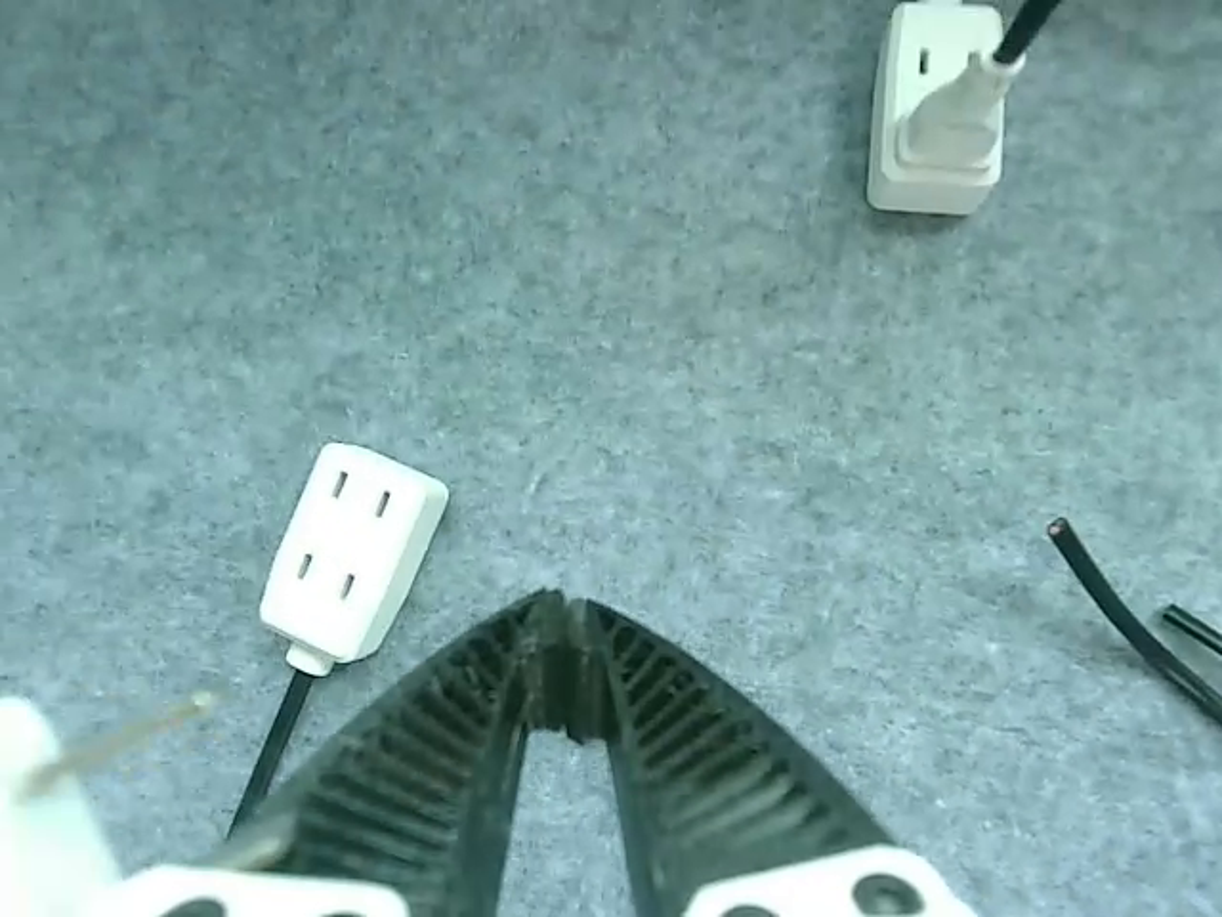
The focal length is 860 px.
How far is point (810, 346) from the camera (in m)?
0.230
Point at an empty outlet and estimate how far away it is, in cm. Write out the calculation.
Pixel: (354, 553)
Opposite edges: (300, 668), (390, 459)
Size in the image = sqrt((390 - 300)**2 + (668 - 459)**2) = 228 px
Real size ~ 5.7 cm
Distance from the camera = focal length * real size / size in the image = 860 * 5.7 / 228 = 21.5 cm
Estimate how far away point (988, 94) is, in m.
0.194
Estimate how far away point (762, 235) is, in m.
0.235
